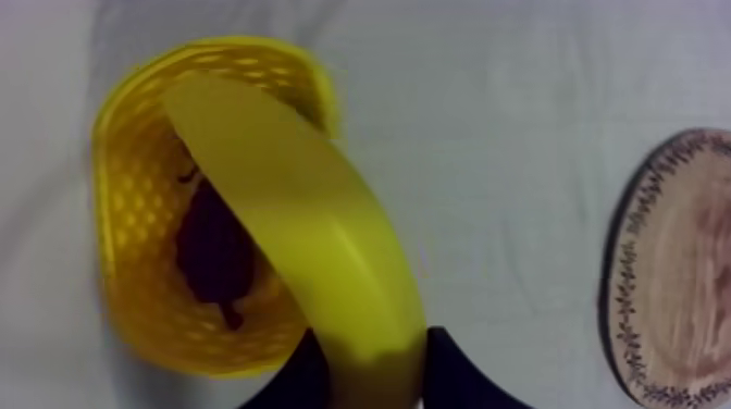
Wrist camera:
[request] Range to the woven yellow basket near [126, 272]?
[reply] Roughly 11 inches
[request] Does pixel [86, 296] appear closer to the camera than pixel [108, 230] in this picture? Write 1 for yes and 0 for no.
[reply] 0
[request] Give the depth of pixel [612, 311] relative to the camera.
[reply] Roughly 13 inches
[request] So how far is pixel [86, 296] from the woven yellow basket near [126, 272]?
[reply] Roughly 4 inches
[request] pixel [140, 296] or pixel [524, 135] nearer to camera
[reply] Pixel [140, 296]
[request] In three-dimensional space, how far apart are pixel [96, 361] and pixel [524, 135]?
[reply] Roughly 18 inches
[request] Would you say pixel [550, 317] lies more than 30 inches from where the camera is? Write 1 for yes and 0 for no.
[reply] 0
[request] In this picture, how far from the camera is pixel [96, 361]?
[reply] Roughly 13 inches
